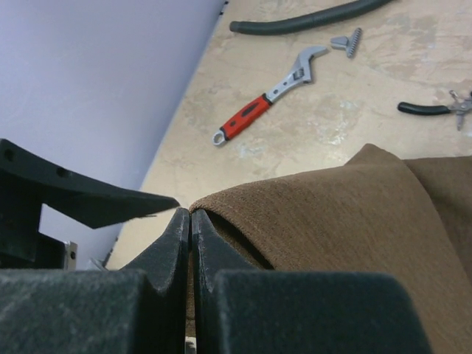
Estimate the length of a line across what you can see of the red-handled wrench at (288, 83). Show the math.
Actual size ≈ 23.1 cm
Edges: (227, 141), (327, 48)
Apparent size = √((327 - 227)² + (141 - 48)²) = 137 px
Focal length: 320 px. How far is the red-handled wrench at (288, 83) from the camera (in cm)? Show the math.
Depth = focal length × actual size / apparent size = 320 × 23.1 / 137 = 54.0 cm
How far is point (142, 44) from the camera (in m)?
0.69
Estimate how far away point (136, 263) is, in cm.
8.5
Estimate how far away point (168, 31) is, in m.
0.72
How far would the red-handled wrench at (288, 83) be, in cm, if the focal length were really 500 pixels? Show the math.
Depth = focal length × actual size / apparent size = 500 × 23.1 / 137 = 84.3 cm
